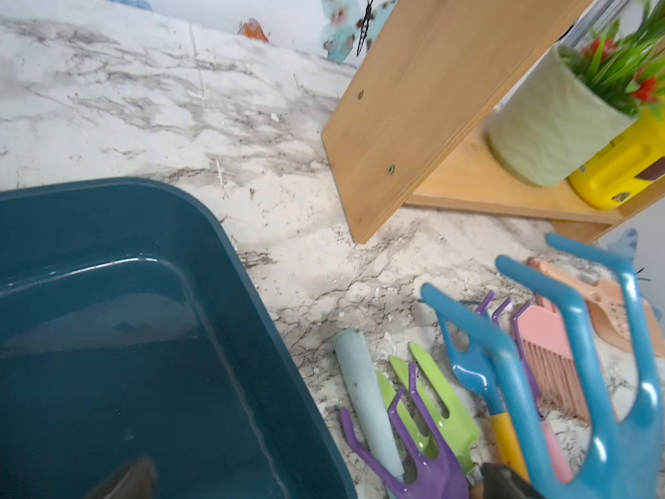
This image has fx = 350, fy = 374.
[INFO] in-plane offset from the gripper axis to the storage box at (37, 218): left by 154 millimetres; up by 29 millimetres
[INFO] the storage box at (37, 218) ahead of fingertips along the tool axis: 127 millimetres
